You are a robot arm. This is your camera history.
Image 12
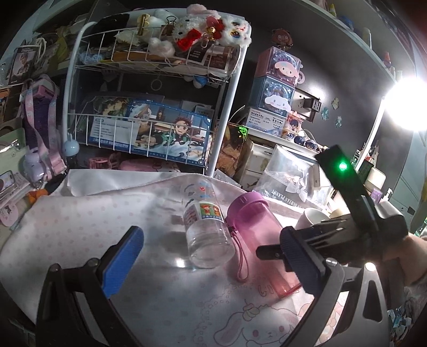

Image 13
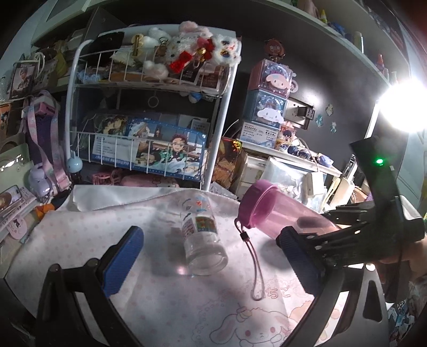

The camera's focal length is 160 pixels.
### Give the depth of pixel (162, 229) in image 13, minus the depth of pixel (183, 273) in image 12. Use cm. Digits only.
10.2

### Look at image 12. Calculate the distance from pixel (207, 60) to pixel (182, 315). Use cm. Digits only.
36.3

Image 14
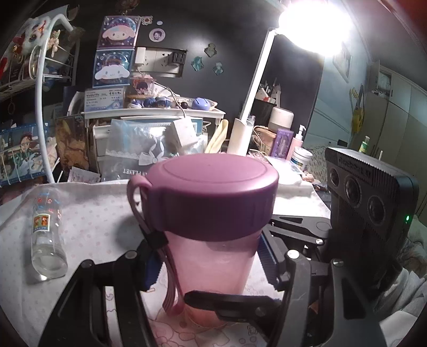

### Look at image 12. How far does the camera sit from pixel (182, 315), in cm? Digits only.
13.0

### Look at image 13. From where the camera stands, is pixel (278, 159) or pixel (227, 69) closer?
pixel (227, 69)

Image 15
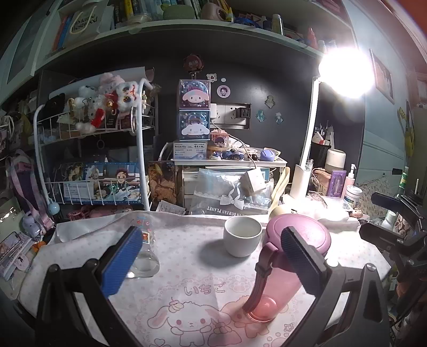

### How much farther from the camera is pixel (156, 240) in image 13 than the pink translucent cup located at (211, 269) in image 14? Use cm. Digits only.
17.5

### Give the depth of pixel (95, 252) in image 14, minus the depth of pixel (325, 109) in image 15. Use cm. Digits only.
-39.2

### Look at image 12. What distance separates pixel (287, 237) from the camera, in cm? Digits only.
10.1

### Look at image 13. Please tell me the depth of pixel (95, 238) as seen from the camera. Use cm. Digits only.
21.0

